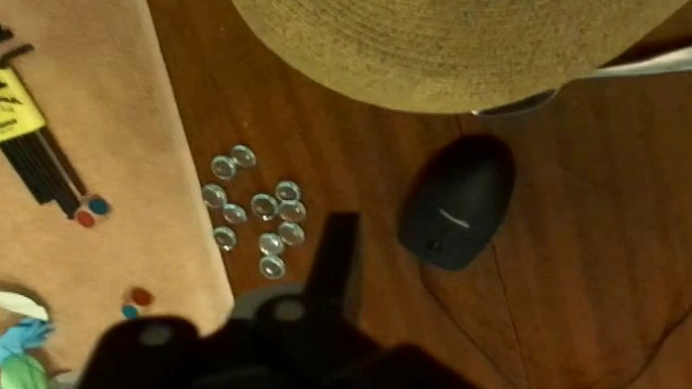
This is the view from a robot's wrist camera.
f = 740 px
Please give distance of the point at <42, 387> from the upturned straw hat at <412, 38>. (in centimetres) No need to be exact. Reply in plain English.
As the crow flies, the point at <42, 387> to the upturned straw hat at <412, 38> is 52cm.
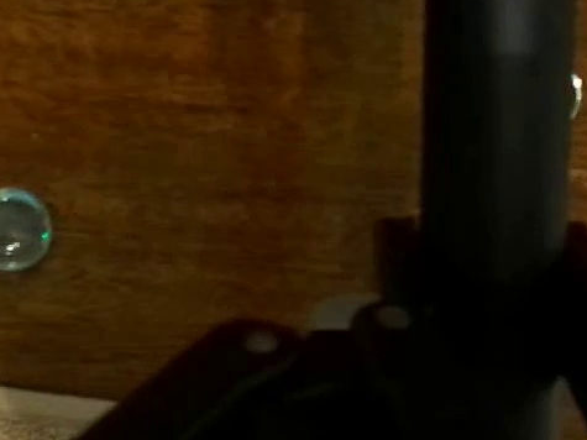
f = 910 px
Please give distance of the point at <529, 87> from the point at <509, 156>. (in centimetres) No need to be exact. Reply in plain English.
As the crow flies, the point at <529, 87> to the point at <509, 156> is 1cm.
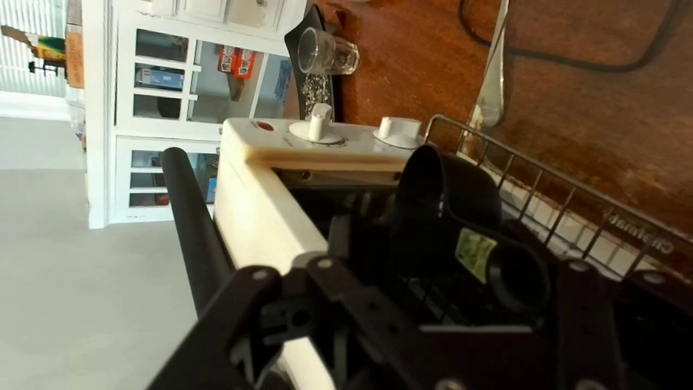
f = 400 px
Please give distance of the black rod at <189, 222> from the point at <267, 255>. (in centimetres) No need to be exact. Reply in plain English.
As the crow flies, the black rod at <189, 222> to the point at <267, 255> is 10cm.
